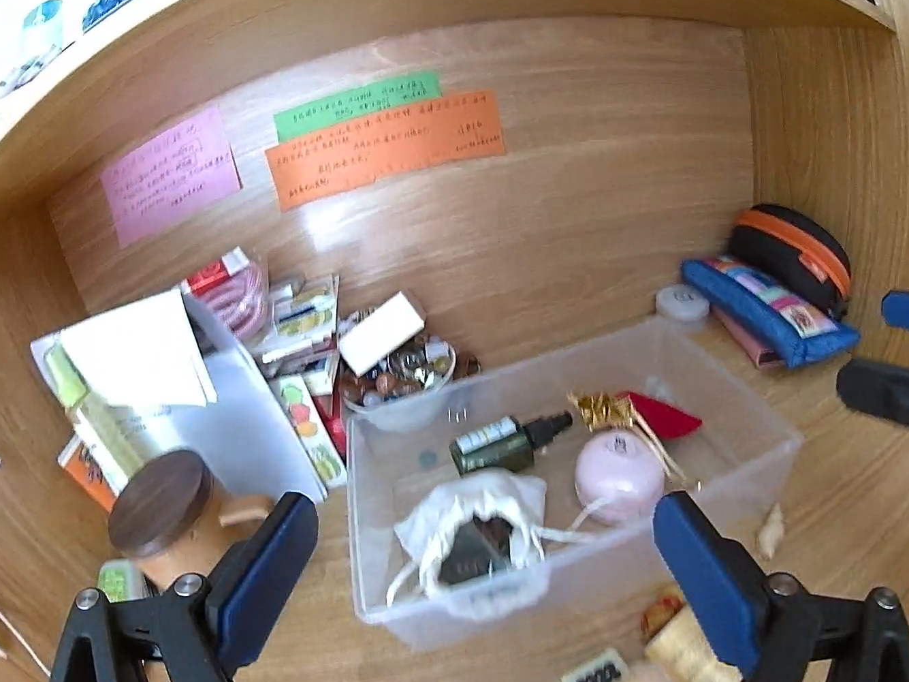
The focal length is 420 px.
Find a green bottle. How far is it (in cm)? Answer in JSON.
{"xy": [501, 446], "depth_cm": 29.1}
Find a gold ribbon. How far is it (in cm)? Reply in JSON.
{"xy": [607, 409], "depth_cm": 27.9}
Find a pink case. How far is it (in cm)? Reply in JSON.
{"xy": [620, 487], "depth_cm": 24.6}
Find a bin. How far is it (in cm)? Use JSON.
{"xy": [746, 477], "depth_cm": 18.9}
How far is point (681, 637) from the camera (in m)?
0.166
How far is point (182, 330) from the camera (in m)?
0.186
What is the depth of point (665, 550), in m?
0.096
